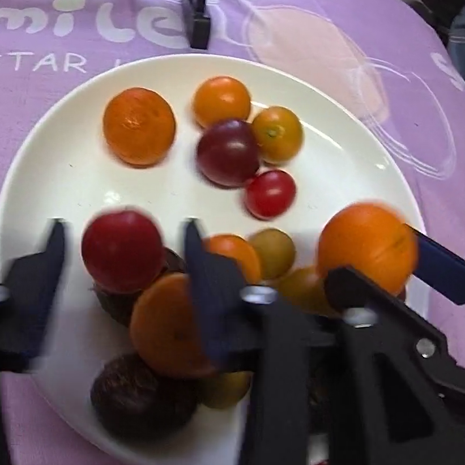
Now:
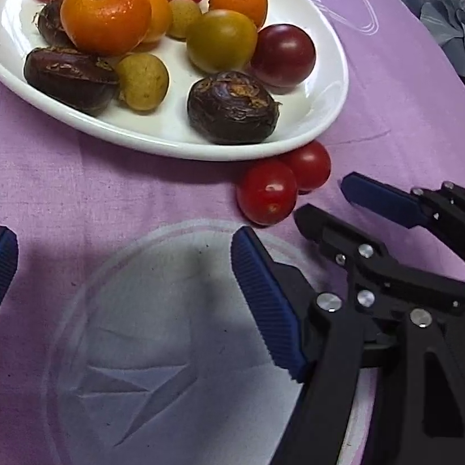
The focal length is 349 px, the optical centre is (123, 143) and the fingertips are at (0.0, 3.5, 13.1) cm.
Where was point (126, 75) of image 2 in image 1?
[207, 382]
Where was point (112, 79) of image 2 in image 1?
[192, 389]
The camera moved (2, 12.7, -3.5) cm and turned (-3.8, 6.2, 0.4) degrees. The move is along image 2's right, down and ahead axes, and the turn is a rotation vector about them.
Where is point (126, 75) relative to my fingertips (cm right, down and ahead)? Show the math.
Same point in image 1: (207, 382)
Lens distortion: too large to triangulate
Depth ~ 16.2 cm
Right of the camera = (x - centre x) * depth / focal length = (126 - 123) * 16.2 / 349 = 0.1 cm
Down from the camera = (y - centre y) * depth / focal length = (75 - 143) * 16.2 / 349 = -3.2 cm
Offset = (right, down, depth) - fingertips = (0.1, -3.2, 16.2) - (0.0, 3.5, 13.1) = (0.1, -6.7, 3.1) cm
If I closed now, would that point be between the fingertips? no
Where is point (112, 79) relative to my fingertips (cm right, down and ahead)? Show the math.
Same point in image 1: (192, 389)
Lens distortion: too large to triangulate
Depth ~ 15.2 cm
Right of the camera = (x - centre x) * depth / focal length = (112 - 123) * 15.2 / 349 = -0.5 cm
Down from the camera = (y - centre y) * depth / focal length = (79 - 143) * 15.2 / 349 = -2.8 cm
Offset = (right, down, depth) - fingertips = (-0.5, -2.8, 15.2) - (0.0, 3.5, 13.1) = (-0.5, -6.3, 2.1) cm
If I closed now, would that point be between the fingertips? no
